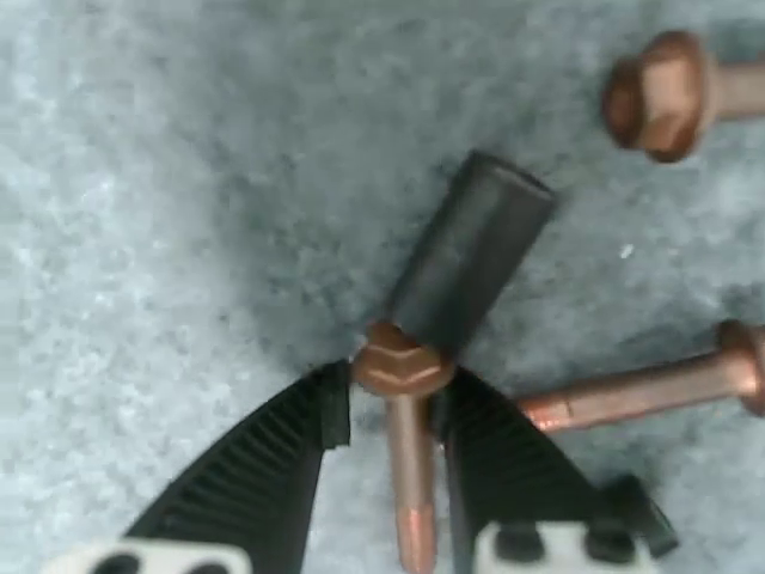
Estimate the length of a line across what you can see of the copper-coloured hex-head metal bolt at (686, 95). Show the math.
True span ≈ 1.6 cm
Endpoints: (656, 39), (705, 129)
Span in pixels = √((705 − 656)² + (129 − 39)²) = 102 px
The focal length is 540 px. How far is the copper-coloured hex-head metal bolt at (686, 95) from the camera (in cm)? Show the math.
Distance = focal length × true span / span in pixels = 540 × 1.6 / 102 = 8.5 cm
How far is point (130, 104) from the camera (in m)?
0.098
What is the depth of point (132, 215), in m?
0.107
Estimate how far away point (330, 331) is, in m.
0.118
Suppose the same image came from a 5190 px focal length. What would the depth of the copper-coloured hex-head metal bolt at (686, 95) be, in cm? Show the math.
Distance = focal length × true span / span in pixels = 5190 × 1.6 / 102 = 81.4 cm
